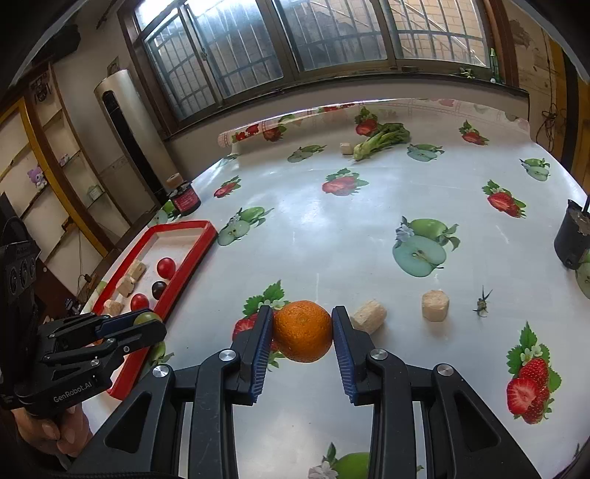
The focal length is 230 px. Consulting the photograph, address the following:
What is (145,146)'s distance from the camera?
56.48 inches

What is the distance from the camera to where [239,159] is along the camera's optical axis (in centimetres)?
60.1

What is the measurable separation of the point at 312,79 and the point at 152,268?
1318 millimetres

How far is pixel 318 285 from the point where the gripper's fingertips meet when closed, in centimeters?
10.4

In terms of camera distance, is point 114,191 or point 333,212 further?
point 114,191

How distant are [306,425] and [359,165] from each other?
15.68 inches

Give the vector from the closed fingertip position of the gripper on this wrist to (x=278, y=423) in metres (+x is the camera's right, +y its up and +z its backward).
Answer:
(-0.019, -0.101, -0.016)

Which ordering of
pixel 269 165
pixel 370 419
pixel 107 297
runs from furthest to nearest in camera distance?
1. pixel 269 165
2. pixel 107 297
3. pixel 370 419

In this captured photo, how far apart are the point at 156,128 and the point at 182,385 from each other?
2333 mm

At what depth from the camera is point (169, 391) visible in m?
0.054

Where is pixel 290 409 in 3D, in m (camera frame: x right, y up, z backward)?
(-0.009, -0.126, -0.152)

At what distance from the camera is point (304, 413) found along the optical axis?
148 millimetres

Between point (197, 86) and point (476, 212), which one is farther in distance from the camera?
point (197, 86)

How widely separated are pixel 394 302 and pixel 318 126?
0.505 m

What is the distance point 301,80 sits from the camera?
3.637 ft

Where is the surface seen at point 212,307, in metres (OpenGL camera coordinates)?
(-0.105, -0.064, -0.251)

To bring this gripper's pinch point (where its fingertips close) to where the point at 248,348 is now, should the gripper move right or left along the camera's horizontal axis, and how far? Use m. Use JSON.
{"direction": "left", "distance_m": 0.021}

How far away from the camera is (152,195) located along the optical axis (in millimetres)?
1731

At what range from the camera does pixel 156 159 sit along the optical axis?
1.578m

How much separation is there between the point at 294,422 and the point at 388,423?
0.450ft

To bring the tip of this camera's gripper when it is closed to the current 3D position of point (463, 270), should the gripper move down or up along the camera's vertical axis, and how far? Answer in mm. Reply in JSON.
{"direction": "up", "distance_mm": 20}

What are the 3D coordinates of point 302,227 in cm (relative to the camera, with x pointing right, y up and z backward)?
(0.2, 3.6, -30.4)

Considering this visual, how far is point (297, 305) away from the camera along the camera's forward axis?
0.392ft

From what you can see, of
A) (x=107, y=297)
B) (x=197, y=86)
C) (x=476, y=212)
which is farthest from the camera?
(x=197, y=86)

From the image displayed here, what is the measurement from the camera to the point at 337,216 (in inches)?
11.78

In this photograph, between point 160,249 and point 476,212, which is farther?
point 160,249

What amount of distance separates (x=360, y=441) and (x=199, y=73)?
89.36 inches
